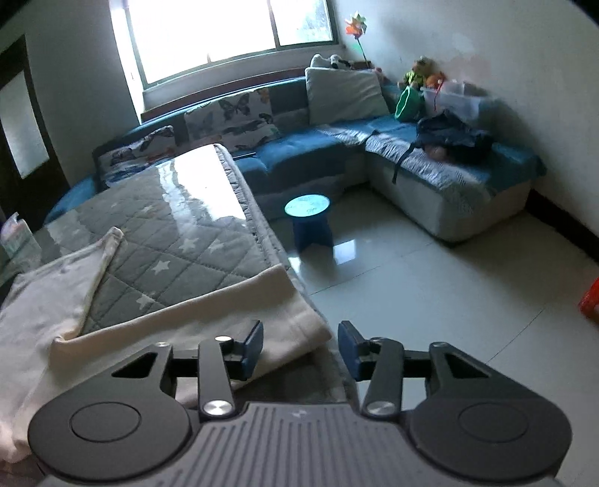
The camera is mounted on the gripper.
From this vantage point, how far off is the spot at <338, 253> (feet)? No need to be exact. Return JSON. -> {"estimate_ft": 4}
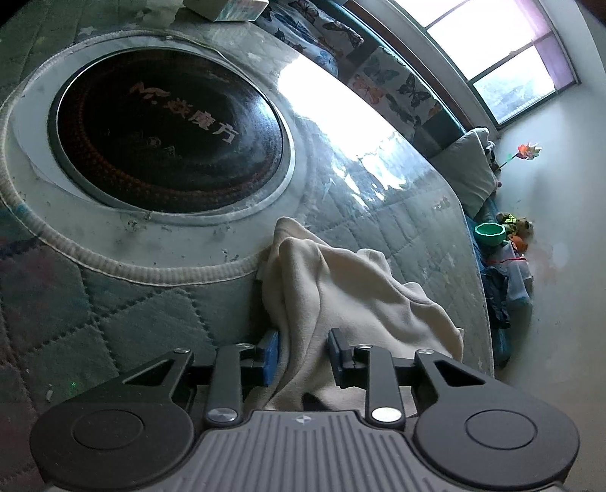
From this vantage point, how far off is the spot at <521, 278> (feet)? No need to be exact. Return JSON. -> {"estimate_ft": 5}
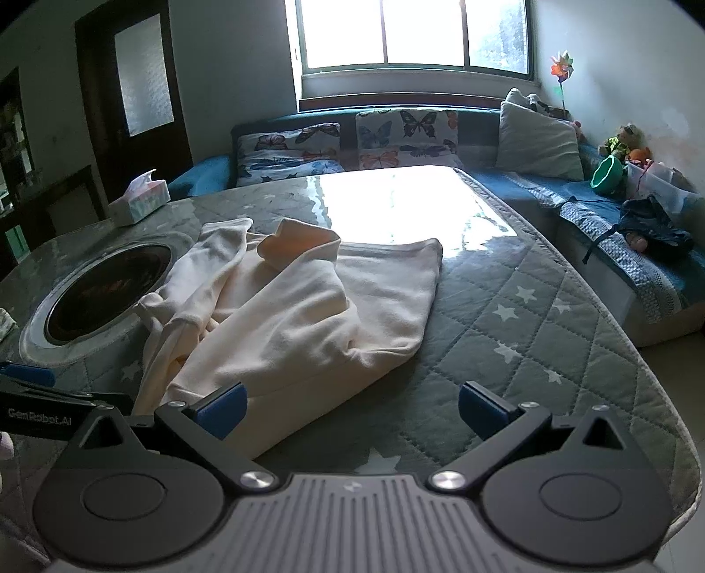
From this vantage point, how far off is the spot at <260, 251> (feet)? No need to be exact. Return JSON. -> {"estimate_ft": 1}
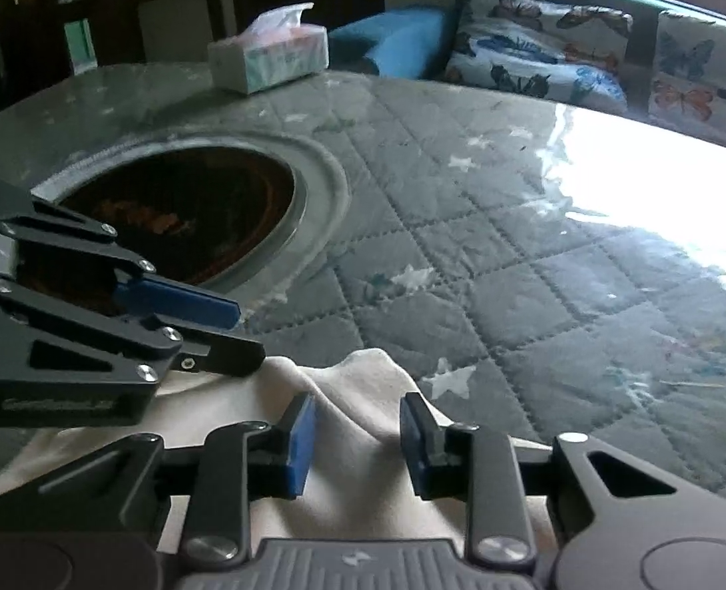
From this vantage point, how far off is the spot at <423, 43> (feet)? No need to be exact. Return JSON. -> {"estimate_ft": 5}
